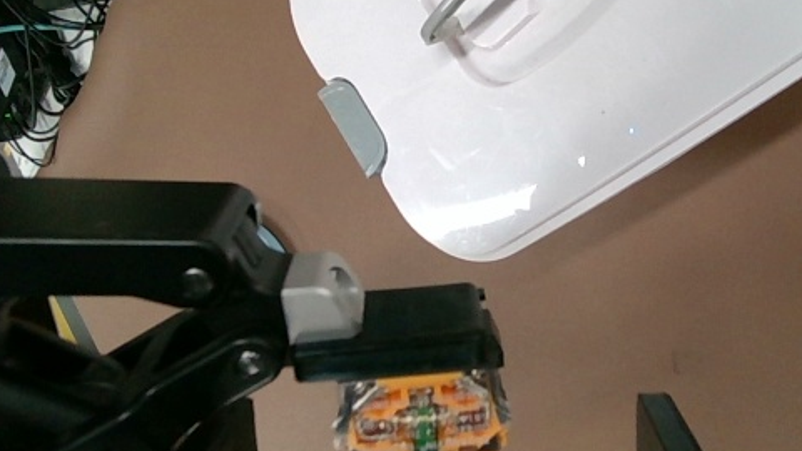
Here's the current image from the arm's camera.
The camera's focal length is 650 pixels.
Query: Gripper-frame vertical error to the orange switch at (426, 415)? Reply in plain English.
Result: It's 0.029 m down.
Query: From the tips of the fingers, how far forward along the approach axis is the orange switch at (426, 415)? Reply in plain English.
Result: The orange switch at (426, 415): 0.052 m.
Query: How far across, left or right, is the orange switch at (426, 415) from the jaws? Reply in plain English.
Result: Something like 0.010 m to the left.
